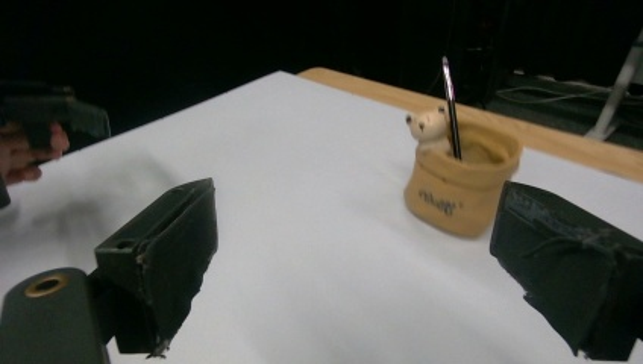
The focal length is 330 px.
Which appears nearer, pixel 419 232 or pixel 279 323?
pixel 279 323

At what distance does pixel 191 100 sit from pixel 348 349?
3.535ft

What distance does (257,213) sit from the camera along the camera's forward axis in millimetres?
337

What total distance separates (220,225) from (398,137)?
0.798 feet

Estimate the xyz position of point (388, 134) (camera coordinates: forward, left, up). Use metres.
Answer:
(0.434, -0.089, 0.062)

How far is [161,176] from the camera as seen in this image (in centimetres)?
40.7

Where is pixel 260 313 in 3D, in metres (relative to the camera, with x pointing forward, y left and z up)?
(0.248, 0.046, -0.099)

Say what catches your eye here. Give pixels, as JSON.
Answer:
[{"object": "dark pen", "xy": [451, 106]}]

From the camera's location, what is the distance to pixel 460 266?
0.860 ft

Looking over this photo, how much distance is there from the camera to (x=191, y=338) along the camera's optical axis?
23.7 centimetres

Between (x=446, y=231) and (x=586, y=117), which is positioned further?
(x=586, y=117)

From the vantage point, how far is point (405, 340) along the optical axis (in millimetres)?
221

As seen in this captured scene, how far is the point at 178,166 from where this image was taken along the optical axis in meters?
0.422

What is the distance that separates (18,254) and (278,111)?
351 millimetres

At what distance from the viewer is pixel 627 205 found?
0.965 feet

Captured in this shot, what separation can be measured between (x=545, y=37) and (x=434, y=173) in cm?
210.9

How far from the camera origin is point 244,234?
0.315 metres

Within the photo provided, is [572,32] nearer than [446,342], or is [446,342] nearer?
[446,342]
